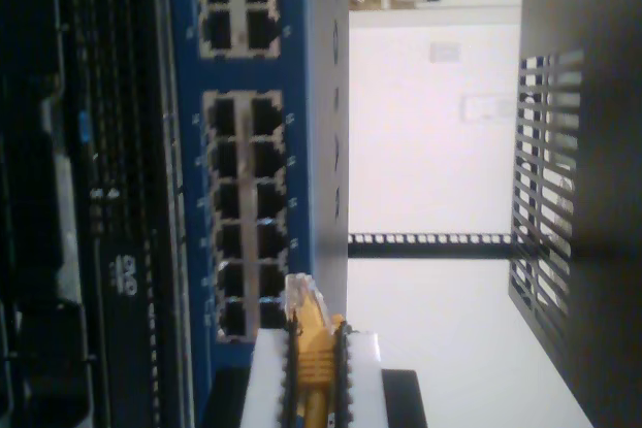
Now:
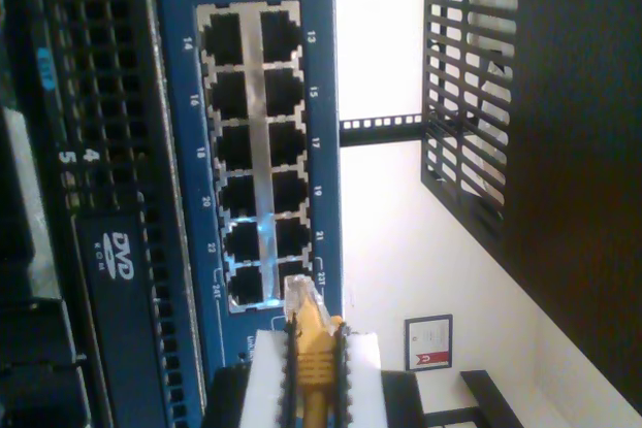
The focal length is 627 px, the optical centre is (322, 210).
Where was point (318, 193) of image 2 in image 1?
[294, 244]
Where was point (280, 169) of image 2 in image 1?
[263, 221]
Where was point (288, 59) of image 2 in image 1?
[270, 134]
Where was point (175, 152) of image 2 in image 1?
[183, 200]
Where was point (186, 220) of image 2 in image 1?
[187, 256]
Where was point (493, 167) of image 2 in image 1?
[561, 278]
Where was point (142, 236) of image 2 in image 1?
[145, 260]
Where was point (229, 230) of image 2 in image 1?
[221, 268]
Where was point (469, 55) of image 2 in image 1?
[547, 170]
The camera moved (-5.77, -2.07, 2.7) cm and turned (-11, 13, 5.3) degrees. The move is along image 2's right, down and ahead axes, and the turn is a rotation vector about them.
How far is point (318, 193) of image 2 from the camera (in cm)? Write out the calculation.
Match in image 1: (294, 244)
Lens distortion: small
Without the rotation = (294, 244) rotated by (11, -13, -5.3) degrees = (144, 131)
Disparity in x = 144 - 318 = -174 px
Pixels from centre = 144 - 322 = -178 px
Depth = (focal length * move right - pixels from centre * move ahead) / disparity = (627 * (-5.77) - (-178) * 2.7) / (-174) = (-3617.79 - (-480.6)) / (-174) = -3137.19 / (-174) = 18.0 cm
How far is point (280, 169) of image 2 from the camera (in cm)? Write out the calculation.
Match in image 1: (263, 221)
Lens distortion: small
Without the rotation = (263, 221) rotated by (11, -13, -5.3) degrees = (107, 109)
Disparity in x = 107 - 280 = -173 px
Pixels from centre = 107 - 322 = -215 px
Depth = (focal length * move right - pixels from centre * move ahead) / disparity = (627 * (-5.77) - (-215) * 2.7) / (-173) = (-3617.79 - (-580.5)) / (-173) = -3037.29 / (-173) = 17.6 cm
